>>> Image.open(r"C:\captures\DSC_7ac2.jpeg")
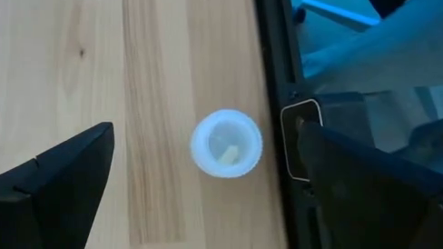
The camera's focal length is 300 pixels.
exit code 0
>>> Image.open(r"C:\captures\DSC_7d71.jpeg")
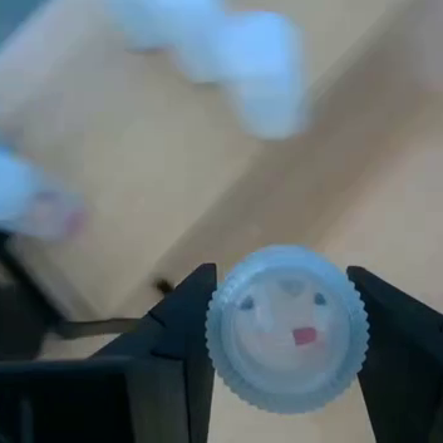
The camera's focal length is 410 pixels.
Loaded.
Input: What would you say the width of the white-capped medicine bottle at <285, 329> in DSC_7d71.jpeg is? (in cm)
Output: The white-capped medicine bottle at <285, 329> in DSC_7d71.jpeg: about 3.4 centimeters.
